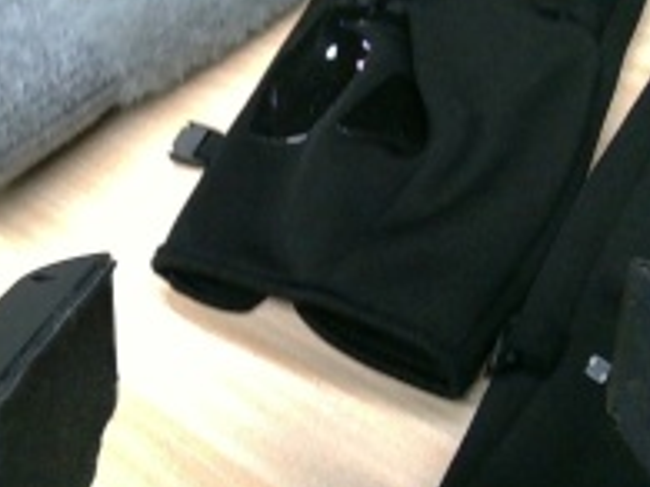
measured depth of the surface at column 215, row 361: 174 mm
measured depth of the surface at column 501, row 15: 205 mm
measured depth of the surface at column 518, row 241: 162 mm
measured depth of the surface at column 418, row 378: 159 mm
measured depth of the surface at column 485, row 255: 160 mm
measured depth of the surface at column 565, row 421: 140 mm
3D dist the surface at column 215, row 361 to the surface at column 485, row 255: 68 mm
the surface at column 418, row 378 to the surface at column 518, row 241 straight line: 37 mm
